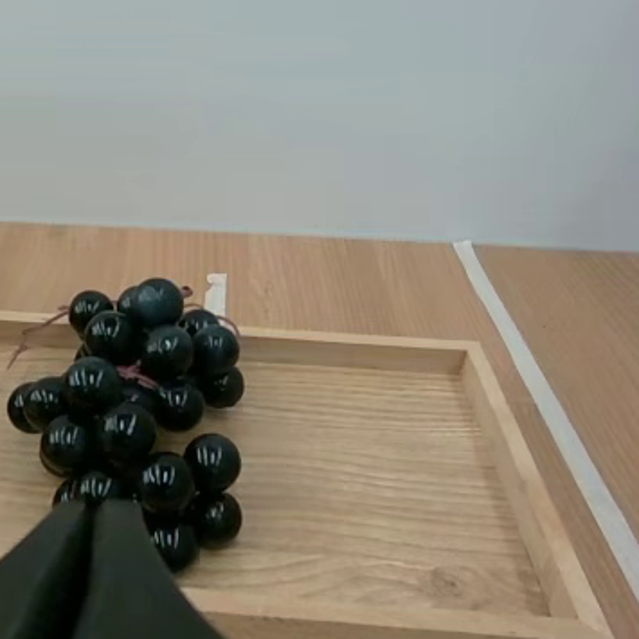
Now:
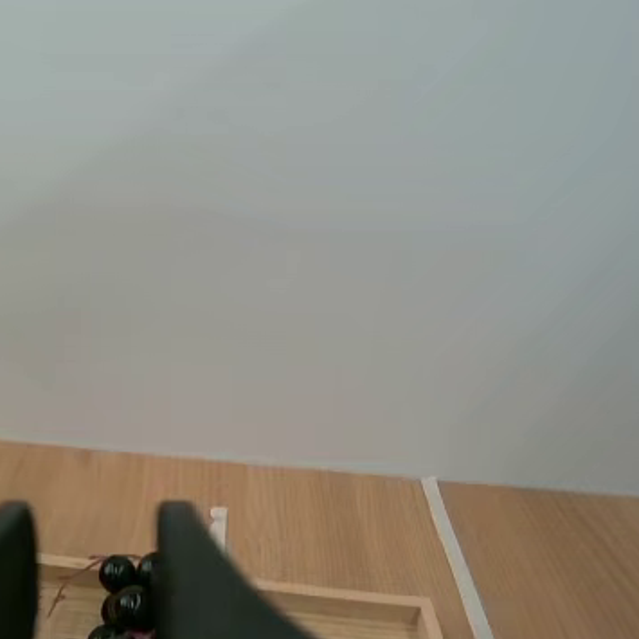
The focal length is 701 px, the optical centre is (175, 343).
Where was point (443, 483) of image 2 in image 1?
[479, 246]
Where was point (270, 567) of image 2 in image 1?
[280, 323]
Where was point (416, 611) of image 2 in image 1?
[462, 355]
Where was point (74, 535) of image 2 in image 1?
[45, 300]
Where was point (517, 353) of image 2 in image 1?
[582, 67]
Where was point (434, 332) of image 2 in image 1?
[480, 41]
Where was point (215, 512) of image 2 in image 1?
[212, 277]
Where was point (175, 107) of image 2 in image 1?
out of view
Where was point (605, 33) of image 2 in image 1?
out of view
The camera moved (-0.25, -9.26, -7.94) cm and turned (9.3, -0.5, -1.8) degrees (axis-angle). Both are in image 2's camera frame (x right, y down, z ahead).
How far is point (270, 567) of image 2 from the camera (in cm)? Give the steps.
Same point in image 1: (280, 323)
Lens distortion: small
Without the rotation = (280, 323) rotated by (-9.3, 0.5, 1.8) degrees = (286, 441)
Parallax in y = 441 - 567 = -126 px
Pixels from centre = 441 - 343 = 98 px
Depth = (focal length * move down - pixels from centre * move ahead) / parallax = (701 * (-9.26) - 98 * (-7.94)) / (-126) = (-6491.26 - (-778.12)) / (-126) = -5713.14 / (-126) = 45.3 cm
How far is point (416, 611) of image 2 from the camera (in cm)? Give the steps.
Same point in image 1: (462, 355)
Lens distortion: small
Without the rotation = (462, 355) rotated by (-9.3, 0.5, 1.8) degrees = (472, 480)
Parallax in y = 480 - 611 = -131 px
Pixels from centre = 480 - 343 = 137 px
Depth = (focal length * move down - pixels from centre * move ahead) / parallax = (701 * (-9.26) - 137 * (-7.94)) / (-131) = (-6491.26 - (-1087.78)) / (-131) = -5403.48 / (-131) = 41.2 cm
